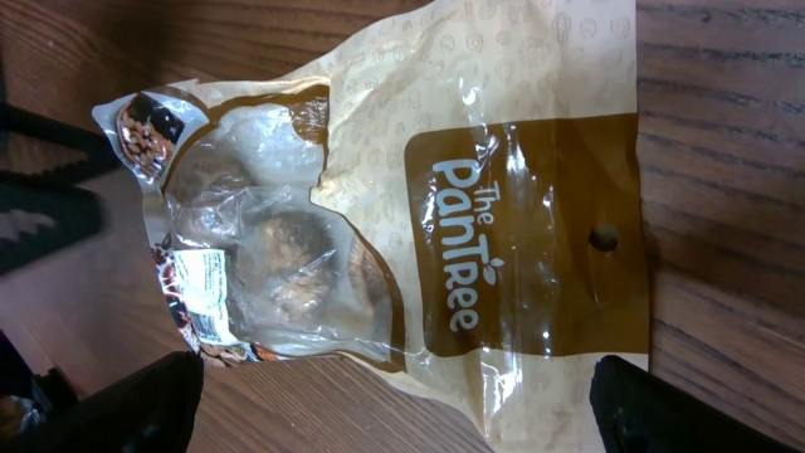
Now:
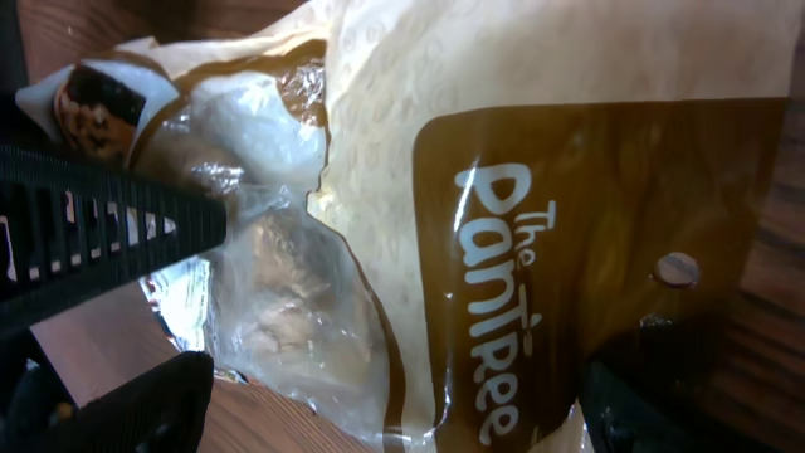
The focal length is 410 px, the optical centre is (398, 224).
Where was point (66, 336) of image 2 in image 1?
[29, 308]
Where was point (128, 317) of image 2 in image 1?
[96, 285]
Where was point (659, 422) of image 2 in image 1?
on the gripper
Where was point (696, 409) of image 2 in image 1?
on the gripper
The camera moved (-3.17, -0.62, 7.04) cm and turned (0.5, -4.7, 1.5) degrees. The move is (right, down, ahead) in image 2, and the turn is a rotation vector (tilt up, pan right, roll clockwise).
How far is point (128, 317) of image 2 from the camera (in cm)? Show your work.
Match in image 1: (96, 285)
Lens distortion: small
With the camera's turn undone = (96, 285) rotated by (-0.5, 4.7, -1.5) degrees = (146, 292)
Parallax in y = 292 − 317 = -25 px
Pixels from centre = 292 − 224 = 68 px
Depth = (focal length × move down − pixels from centre × move ahead) ÷ parallax = (410 × (-0.62) − 68 × 7.04) ÷ (-25) = (-254.2 − 478.72) ÷ (-25) = -732.92 ÷ (-25) = 29.3 cm
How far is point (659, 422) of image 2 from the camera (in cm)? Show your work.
Match in image 1: it moves with the camera, so can't triangulate
Depth ≈ 6.7 cm
